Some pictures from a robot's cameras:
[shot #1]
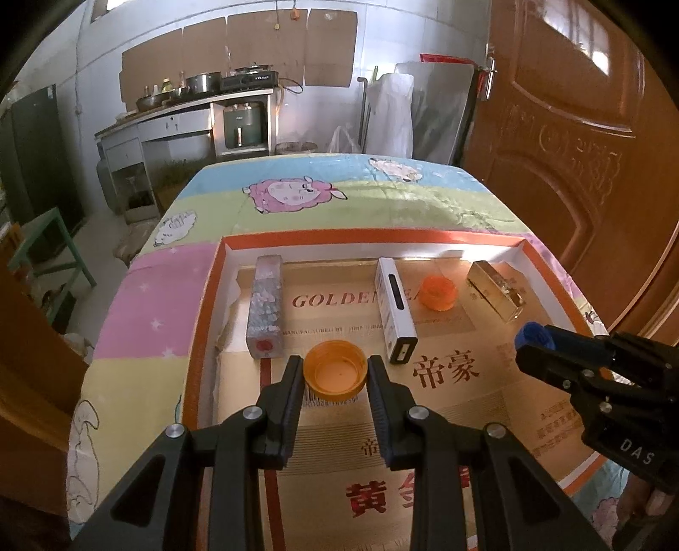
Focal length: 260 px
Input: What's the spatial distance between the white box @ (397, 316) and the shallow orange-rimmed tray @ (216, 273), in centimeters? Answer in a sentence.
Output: The estimated distance from the shallow orange-rimmed tray @ (216, 273) to the white box @ (397, 316) is 12.4 cm.
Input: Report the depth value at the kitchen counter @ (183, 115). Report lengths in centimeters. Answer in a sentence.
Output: Looking through the camera, the kitchen counter @ (183, 115) is about 98.0 cm away.
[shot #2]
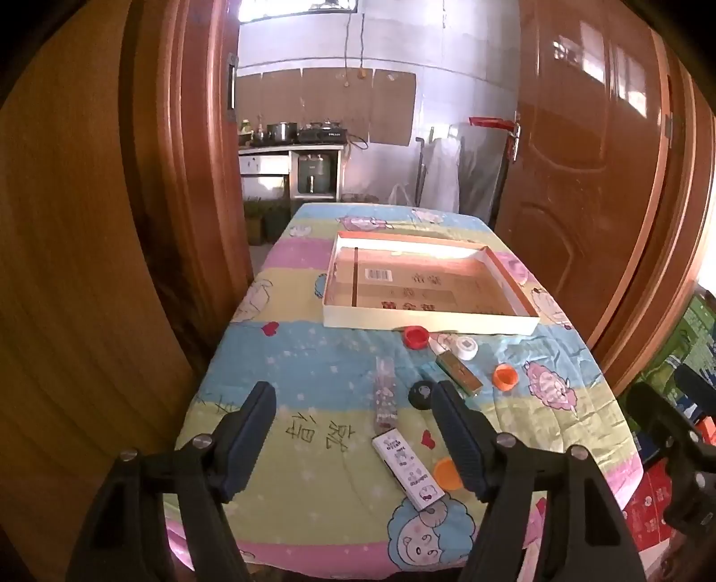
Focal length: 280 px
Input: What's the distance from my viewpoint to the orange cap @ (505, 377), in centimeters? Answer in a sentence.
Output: Along the camera's viewing axis, the orange cap @ (505, 377) is 27.2 cm out.
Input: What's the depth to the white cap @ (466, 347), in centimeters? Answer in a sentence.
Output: The z-distance from the camera to the white cap @ (466, 347) is 30.4 cm.
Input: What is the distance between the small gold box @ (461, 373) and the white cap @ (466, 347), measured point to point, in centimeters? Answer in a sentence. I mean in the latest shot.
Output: The straight-line distance between the small gold box @ (461, 373) and the white cap @ (466, 347) is 4.7 cm.
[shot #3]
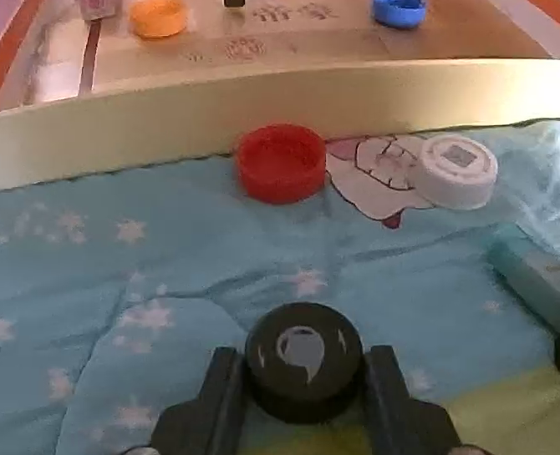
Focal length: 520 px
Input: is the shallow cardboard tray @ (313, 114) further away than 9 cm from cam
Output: Yep
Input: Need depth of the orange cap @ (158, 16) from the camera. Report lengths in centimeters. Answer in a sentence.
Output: The orange cap @ (158, 16) sits 24.0 cm from the camera.
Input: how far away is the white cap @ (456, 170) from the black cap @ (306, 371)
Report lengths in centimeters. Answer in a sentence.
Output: Measured in 3D, the distance from the black cap @ (306, 371) to the white cap @ (456, 170) is 9.0 cm.
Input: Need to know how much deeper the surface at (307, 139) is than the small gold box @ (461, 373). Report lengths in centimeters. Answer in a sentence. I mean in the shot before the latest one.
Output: Relative to the small gold box @ (461, 373), the surface at (307, 139) is further back by 118.9 cm.
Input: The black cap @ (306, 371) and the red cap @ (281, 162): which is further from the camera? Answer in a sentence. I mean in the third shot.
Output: Of the black cap @ (306, 371) and the red cap @ (281, 162), the camera is farther from the red cap.
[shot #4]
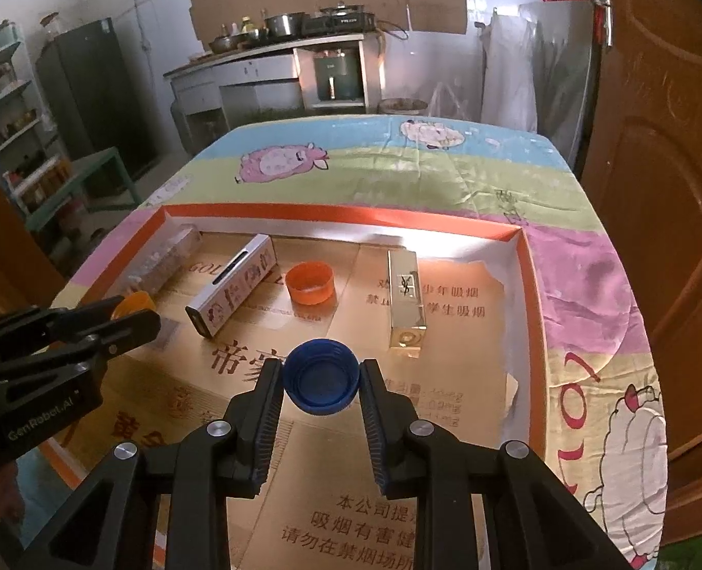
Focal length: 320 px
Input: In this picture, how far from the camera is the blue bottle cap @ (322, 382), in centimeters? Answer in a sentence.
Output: Measured from the camera, the blue bottle cap @ (322, 382) is 12.2 cm away.
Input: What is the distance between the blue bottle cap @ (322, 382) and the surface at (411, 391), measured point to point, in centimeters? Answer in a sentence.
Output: Between the blue bottle cap @ (322, 382) and the surface at (411, 391), the distance is 5.2 cm.
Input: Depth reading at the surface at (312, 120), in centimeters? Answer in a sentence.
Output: From where the picture was taken, the surface at (312, 120) is about 46.0 cm away.
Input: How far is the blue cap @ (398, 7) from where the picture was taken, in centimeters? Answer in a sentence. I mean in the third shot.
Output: The picture puts the blue cap @ (398, 7) at a depth of 24.9 cm.
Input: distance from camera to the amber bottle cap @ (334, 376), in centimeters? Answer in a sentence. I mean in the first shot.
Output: The amber bottle cap @ (334, 376) has a depth from the camera of 11.7 cm.
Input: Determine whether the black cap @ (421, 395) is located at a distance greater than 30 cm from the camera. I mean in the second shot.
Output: Nope
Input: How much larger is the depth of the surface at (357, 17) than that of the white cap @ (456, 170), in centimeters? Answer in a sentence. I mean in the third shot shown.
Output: The front-to-back separation from the white cap @ (456, 170) back to the surface at (357, 17) is 10.1 cm.
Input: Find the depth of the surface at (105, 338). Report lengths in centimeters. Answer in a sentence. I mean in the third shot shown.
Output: The surface at (105, 338) has a depth from the camera of 13.4 cm.
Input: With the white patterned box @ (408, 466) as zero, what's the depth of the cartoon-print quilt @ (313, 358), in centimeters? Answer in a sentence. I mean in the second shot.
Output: Relative to the camera, the cartoon-print quilt @ (313, 358) is deeper than the white patterned box @ (408, 466) by 9.9 cm.
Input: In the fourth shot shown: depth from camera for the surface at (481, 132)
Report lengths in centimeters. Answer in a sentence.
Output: Looking through the camera, the surface at (481, 132) is about 38.2 cm away.
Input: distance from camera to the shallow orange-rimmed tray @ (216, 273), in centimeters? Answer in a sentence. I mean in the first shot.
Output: The shallow orange-rimmed tray @ (216, 273) appears at a camera distance of 16.8 cm.
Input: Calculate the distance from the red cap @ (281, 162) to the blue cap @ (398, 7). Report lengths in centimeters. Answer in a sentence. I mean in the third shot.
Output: The actual distance between the red cap @ (281, 162) and the blue cap @ (398, 7) is close to 13.4 cm.
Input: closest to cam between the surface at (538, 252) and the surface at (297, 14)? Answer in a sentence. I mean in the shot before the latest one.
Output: Looking at the surface at (538, 252) and the surface at (297, 14), the camera sits closer to the surface at (538, 252).
